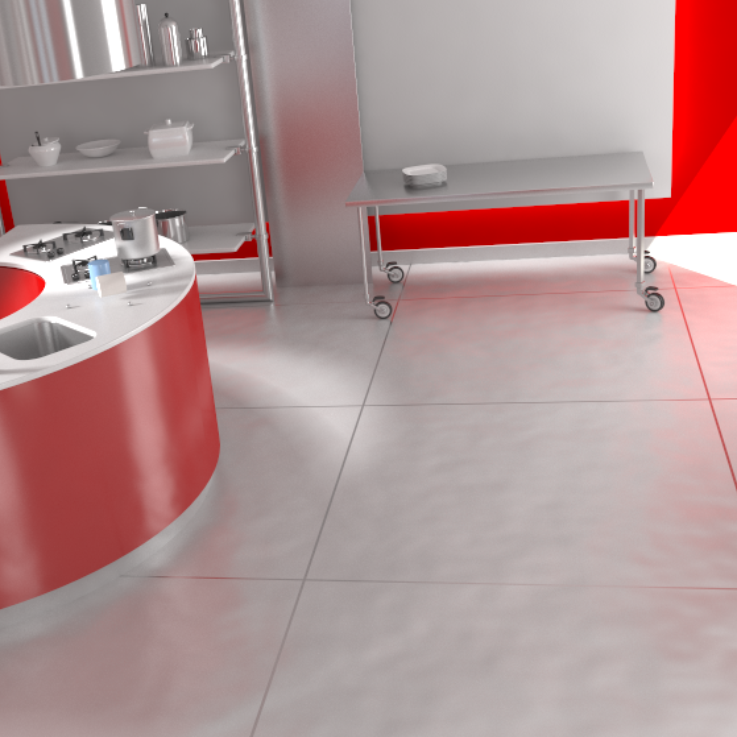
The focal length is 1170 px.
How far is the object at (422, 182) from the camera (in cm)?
638.0
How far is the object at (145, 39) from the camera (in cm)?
645.3
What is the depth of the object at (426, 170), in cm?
636.0
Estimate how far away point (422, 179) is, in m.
6.36
